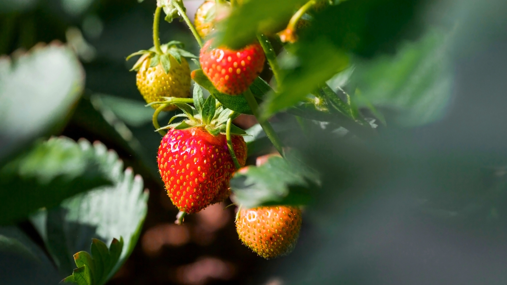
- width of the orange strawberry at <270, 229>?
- Best guess: 2.4 cm.
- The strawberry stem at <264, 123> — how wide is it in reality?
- That'd be about 0.3 cm.
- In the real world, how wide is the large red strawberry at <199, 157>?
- Best guess: 3.2 cm.
